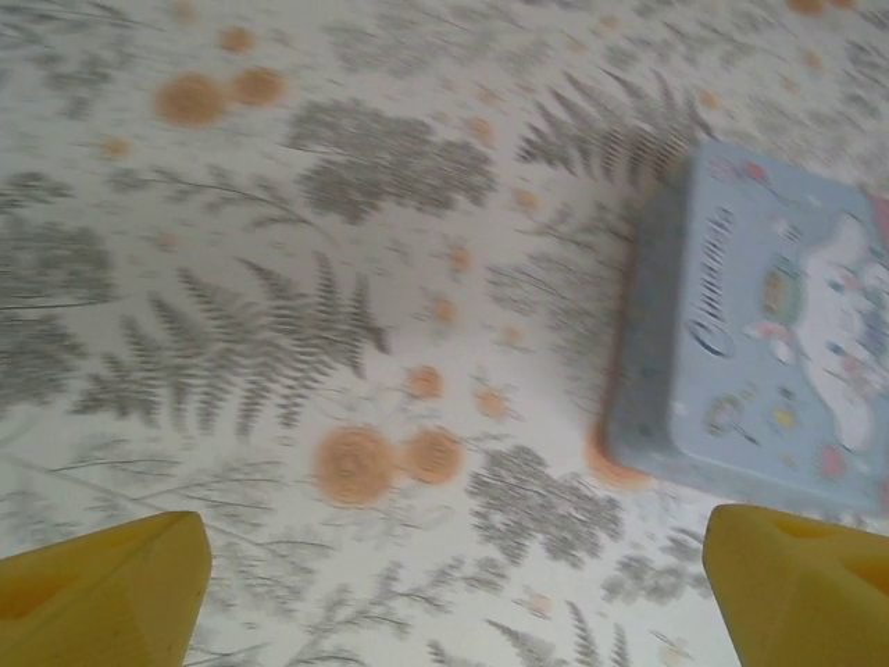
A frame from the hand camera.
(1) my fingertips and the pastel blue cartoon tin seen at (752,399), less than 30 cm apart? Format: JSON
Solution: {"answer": true}
